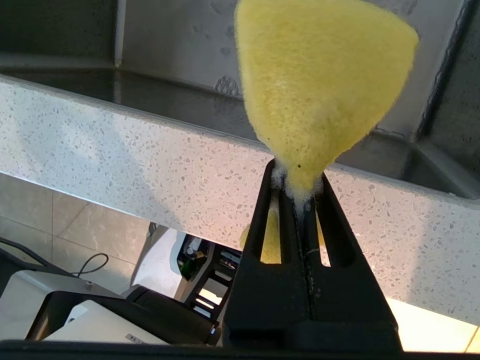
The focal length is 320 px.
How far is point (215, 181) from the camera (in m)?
0.293
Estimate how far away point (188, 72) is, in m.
0.487
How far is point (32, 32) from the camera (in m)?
0.378
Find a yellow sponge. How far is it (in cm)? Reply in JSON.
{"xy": [327, 49], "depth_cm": 9.5}
